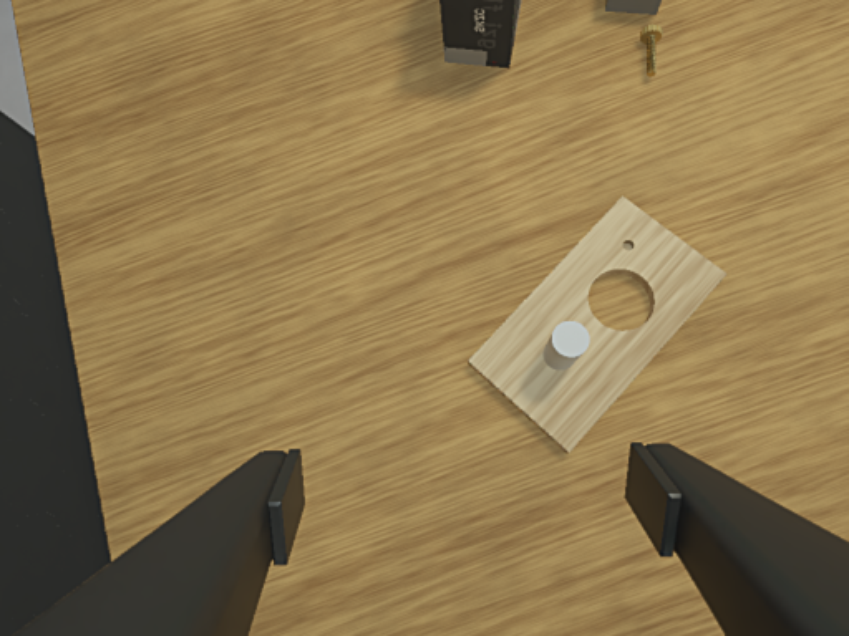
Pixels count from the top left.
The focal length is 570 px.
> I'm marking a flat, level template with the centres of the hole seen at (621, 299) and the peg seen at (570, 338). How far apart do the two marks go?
5.1 centimeters
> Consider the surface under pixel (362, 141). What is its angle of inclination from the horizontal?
0°
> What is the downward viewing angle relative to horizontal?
74°
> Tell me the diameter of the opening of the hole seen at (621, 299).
4.0 centimeters
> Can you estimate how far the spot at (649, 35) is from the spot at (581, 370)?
24.1 centimeters
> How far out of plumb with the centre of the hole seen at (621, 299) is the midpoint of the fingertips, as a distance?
13.6 centimeters
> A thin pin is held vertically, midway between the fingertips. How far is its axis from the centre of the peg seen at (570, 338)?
8.5 centimeters
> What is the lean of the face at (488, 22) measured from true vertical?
0°
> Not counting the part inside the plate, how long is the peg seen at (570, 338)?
4.4 centimeters
